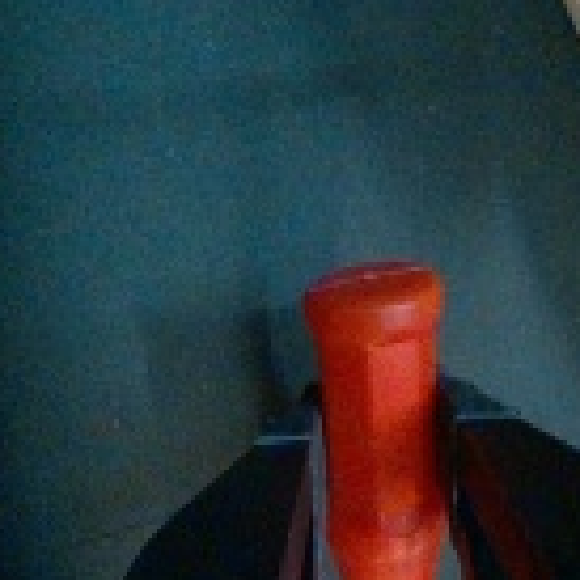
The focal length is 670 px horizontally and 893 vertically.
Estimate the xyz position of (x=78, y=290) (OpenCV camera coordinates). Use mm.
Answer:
(-55, 0, 181)

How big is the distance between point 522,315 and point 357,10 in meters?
0.081

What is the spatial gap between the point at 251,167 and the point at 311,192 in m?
0.017

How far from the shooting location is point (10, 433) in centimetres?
18.2

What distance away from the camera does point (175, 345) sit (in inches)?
7.23

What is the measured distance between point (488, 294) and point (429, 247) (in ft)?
0.068

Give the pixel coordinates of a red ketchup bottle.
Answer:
(370, 357)

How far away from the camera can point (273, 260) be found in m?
0.184

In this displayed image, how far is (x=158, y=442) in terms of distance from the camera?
185 mm

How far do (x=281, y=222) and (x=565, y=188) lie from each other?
0.084 meters

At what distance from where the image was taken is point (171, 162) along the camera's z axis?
18.0cm

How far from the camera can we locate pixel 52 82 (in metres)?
0.176

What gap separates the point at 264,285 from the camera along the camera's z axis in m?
0.184

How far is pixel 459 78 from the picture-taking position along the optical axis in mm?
183

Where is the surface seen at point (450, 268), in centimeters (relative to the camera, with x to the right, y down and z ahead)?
(4.6, -0.5, 18.8)
